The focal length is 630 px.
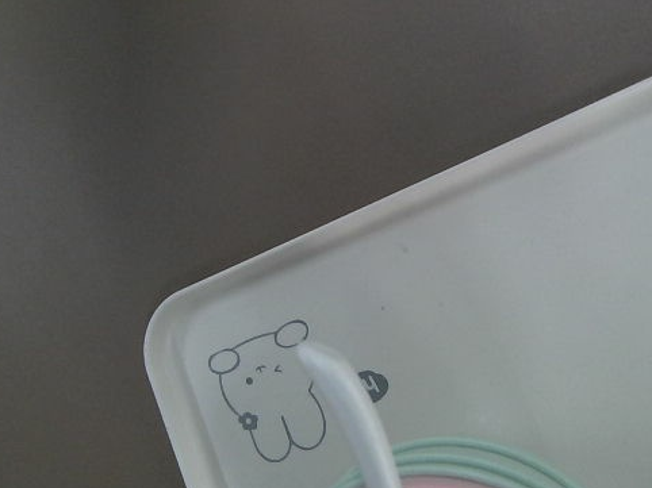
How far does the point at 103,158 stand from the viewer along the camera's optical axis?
35.5 centimetres

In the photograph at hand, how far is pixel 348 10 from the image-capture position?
307 mm

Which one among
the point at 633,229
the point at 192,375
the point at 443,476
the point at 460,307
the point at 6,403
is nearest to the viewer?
the point at 443,476

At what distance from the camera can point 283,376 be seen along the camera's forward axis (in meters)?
0.31

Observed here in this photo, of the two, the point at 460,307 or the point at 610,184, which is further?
the point at 460,307

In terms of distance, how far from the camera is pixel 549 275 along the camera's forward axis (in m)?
0.27

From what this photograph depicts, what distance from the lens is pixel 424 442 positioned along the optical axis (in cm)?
28.2

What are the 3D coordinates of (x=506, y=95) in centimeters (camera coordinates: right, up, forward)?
(8.1, 6.7, 28.0)

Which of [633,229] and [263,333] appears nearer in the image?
[633,229]

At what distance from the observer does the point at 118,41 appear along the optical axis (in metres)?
0.35

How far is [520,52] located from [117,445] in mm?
291

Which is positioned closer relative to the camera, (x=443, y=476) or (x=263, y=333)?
(x=443, y=476)

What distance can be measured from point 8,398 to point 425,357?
252 millimetres

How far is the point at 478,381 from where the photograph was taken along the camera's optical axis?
281mm

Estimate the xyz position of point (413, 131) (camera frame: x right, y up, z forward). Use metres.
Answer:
(0.041, 0.053, 0.294)

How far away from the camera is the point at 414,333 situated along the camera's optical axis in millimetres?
291

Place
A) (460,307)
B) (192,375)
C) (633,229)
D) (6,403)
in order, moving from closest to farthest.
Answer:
(633,229), (460,307), (192,375), (6,403)

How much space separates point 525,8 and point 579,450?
19.6cm

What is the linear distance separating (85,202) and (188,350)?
0.10 metres

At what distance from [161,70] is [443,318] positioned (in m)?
0.20

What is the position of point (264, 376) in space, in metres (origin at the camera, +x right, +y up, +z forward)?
(-0.031, -0.067, 0.317)

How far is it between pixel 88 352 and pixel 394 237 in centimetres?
18.7

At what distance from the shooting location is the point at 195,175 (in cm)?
33.4
